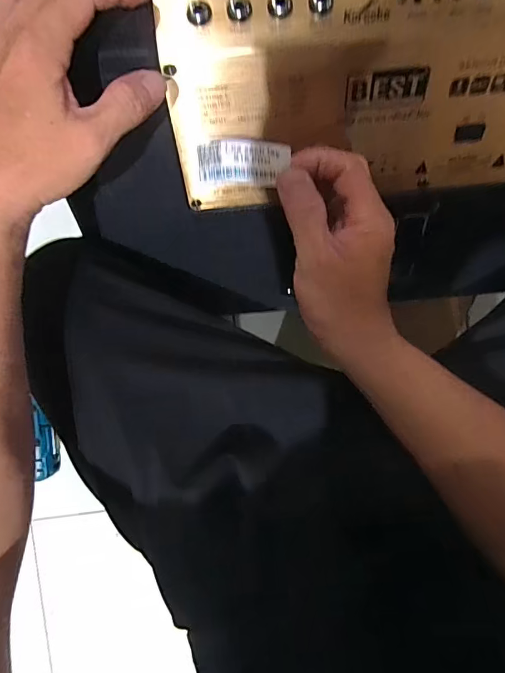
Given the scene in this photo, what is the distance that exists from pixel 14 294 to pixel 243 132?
189 millimetres

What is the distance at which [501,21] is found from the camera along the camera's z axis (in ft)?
0.874

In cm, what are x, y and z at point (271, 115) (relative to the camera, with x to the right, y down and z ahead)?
(1.3, -15.4, 30.0)

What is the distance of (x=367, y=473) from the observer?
343mm

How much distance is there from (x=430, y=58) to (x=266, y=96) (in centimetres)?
10.7

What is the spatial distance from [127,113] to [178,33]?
0.249 ft

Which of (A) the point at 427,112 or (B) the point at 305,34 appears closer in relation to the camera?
(B) the point at 305,34

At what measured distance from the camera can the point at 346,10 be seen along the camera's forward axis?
264 millimetres

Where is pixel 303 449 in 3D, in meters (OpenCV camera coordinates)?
(0.042, 0.092, 0.353)

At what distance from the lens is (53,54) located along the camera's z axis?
0.224 m

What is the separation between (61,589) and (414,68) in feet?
3.027

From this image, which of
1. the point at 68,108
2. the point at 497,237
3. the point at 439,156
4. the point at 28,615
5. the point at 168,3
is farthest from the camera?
the point at 28,615

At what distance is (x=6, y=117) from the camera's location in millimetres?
221

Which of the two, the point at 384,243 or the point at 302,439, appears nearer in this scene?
the point at 384,243

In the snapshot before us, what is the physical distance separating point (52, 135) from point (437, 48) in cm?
24.1

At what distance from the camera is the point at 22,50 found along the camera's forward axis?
0.219 m

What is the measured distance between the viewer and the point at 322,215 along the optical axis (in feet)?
0.868

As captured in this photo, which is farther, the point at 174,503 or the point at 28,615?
the point at 28,615

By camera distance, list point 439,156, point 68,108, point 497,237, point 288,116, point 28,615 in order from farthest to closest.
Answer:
point 28,615 → point 497,237 → point 439,156 → point 288,116 → point 68,108

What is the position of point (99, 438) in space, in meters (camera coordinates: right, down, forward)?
(-0.113, 0.075, 0.317)

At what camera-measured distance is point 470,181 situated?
35.1 cm

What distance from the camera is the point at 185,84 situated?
0.930 ft

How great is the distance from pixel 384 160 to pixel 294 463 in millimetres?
248
